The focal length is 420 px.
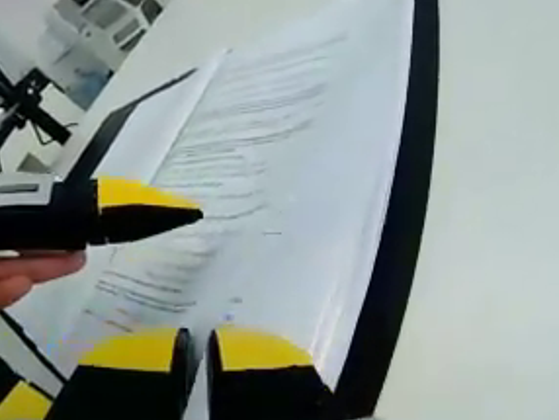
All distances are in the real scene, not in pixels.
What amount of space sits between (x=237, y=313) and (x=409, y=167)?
92mm

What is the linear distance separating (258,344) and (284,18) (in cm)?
31.6

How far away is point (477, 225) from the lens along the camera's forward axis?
133 millimetres

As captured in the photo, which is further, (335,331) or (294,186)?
(294,186)

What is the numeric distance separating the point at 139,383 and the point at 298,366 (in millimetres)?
37

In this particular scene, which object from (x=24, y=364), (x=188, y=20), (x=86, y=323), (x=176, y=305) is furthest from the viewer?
(x=188, y=20)

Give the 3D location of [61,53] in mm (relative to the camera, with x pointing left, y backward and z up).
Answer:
(2286, -3710, 1649)

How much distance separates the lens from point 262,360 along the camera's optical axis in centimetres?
9.6

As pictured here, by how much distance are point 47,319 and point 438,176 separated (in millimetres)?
284

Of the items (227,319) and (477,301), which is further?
(227,319)

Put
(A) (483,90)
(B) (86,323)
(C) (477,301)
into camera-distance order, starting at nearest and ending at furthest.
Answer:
(C) (477,301), (A) (483,90), (B) (86,323)

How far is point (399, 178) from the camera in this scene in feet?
0.540

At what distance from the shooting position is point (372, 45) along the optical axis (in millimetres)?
221

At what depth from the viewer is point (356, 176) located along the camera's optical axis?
0.173 m

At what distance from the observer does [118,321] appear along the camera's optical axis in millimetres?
214

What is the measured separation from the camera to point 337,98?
0.214m

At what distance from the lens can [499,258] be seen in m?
0.121

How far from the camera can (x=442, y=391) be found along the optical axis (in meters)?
0.110

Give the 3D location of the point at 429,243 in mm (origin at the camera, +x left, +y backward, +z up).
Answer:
(-54, -143, -13)

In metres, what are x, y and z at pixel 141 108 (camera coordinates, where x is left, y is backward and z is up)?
(0.161, -0.456, 0.119)

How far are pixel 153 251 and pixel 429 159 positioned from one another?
0.163 m

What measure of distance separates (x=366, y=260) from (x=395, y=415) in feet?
0.186
